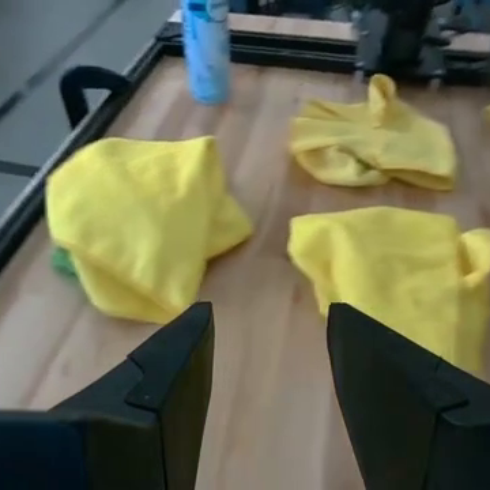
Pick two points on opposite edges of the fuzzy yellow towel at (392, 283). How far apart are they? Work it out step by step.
Physical size ≈ 15.2 cm
Endpoints: (300, 269), (488, 298)
Size in the image = √((488 - 300)² + (298 - 269)²) = 190 px
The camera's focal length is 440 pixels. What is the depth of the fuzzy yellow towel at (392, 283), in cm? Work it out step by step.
Distance from the camera = focal length × physical size / size in the image = 440 × 15.2 / 190 = 35.2 cm
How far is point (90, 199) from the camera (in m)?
0.381
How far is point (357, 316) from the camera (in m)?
0.096
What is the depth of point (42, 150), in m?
1.986
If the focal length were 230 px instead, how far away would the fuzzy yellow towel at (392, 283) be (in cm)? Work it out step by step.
Distance from the camera = focal length × physical size / size in the image = 230 × 15.2 / 190 = 18.4 cm
